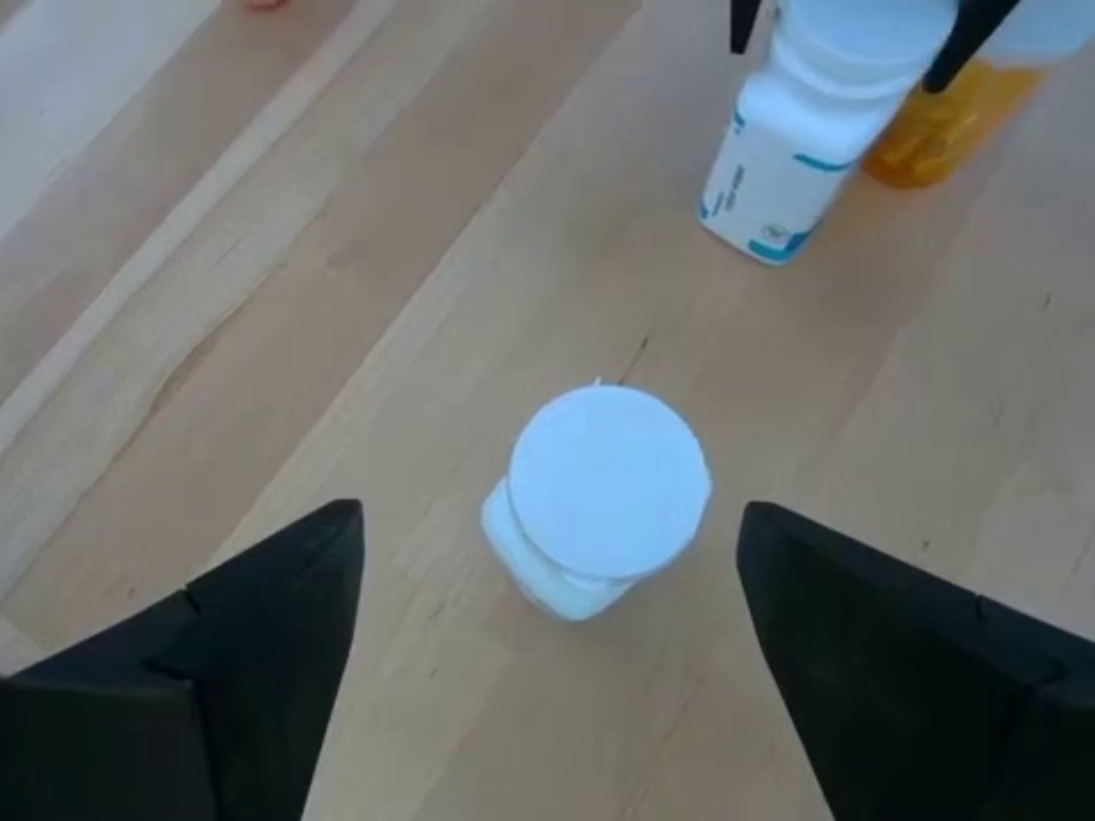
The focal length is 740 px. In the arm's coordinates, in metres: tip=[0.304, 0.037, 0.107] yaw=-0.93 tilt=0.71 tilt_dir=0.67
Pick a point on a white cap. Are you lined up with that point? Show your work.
White cap: pixel (605, 475)
Where the gripper would land if it went straight down: (537, 589)
Gap right in the image: about 0.013 m
Gap up in the image: about 0.019 m
Image right, in the arm's axes = (cos(yaw), sin(yaw)) = (cos(-0.93), sin(-0.93)) = (0.598, -0.802)
Image up, in the arm's axes = (-sin(yaw), cos(yaw)) = (0.802, 0.598)
Move = gap right * image right + gap up * image up = 0.013 * (0.598, -0.802) + 0.019 * (0.802, 0.598) = (0.023, 0.001) m
Goal = tip + move = (0.304, 0.037) + (0.023, 0.001) = (0.327, 0.038) m
Distance to move = sqrt(0.023^2 + 0.001^2) = 0.023 m
Lined up (within 0.02 m)? 0.023 >= 0.02, so no
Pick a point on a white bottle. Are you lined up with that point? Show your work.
White bottle: pixel (854, 46)
Where the gripper would land if it went straight down: (537, 589)
Gap right in the image: about 0.077 m
Gap up in the image: about 0.122 m
Image right, in the arm's axes = (cos(yaw), sin(yaw)) = (cos(-0.93), sin(-0.93)) = (0.598, -0.802)
Image up, in the arm's axes = (-sin(yaw), cos(yaw)) = (0.802, 0.598)
Move = gap right * image right + gap up * image up = 0.077 * (0.598, -0.802) + 0.122 * (0.802, 0.598) = (0.144, 0.011) m
Goal = tip + move = (0.304, 0.037) + (0.144, 0.011) = (0.448, 0.048) m
Distance to move = sqrt(0.144^2 + 0.011^2) = 0.144 m
Lined up (within 0.02 m)? 0.144 >= 0.02, so no
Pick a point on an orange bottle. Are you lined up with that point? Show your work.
Orange bottle: pixel (945, 122)
Where the gripper would land if it went straight down: (537, 589)
Gap right in the image: about 0.131 m
Gap up in the image: about 0.146 m
Image right, in the arm's axes = (cos(yaw), sin(yaw)) = (cos(-0.93), sin(-0.93)) = (0.598, -0.802)
Image up, in the arm's axes = (-sin(yaw), cos(yaw)) = (0.802, 0.598)
Move = gap right * image right + gap up * image up = 0.131 * (0.598, -0.802) + 0.146 * (0.802, 0.598) = (0.195, -0.018) m
Goal = tip + move = (0.304, 0.037) + (0.195, -0.018) = (0.499, 0.019) m
Distance to move = sqrt(0.195^2 + (-0.018)^2) = 0.196 m
Lined up (within 0.02 m)? 0.196 >= 0.02, so no
